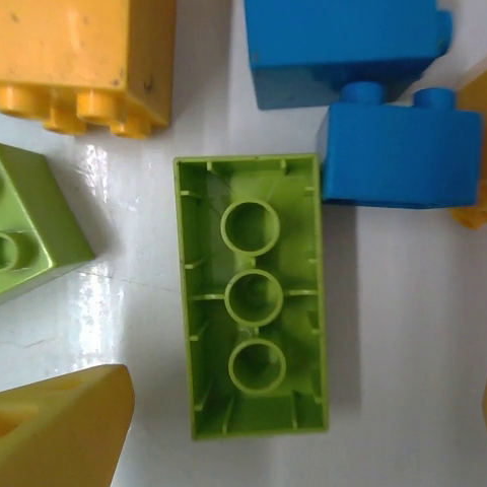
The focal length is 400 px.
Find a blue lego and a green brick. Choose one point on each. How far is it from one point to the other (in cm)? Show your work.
Blue lego: at (311, 48), depth ≈ 7.7 cm
Green brick: at (249, 210), depth ≈ 9.8 cm
Gap across the image ≈ 3.4 cm
Depth gap = 9.8 − 7.7 = 2.1 cm
Total distance = √(gap across the image² + depth gap²) = √(3.4² + 2.1²) = 4.0 cm
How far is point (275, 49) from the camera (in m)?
0.077
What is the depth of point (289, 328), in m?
0.108
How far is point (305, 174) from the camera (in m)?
0.102
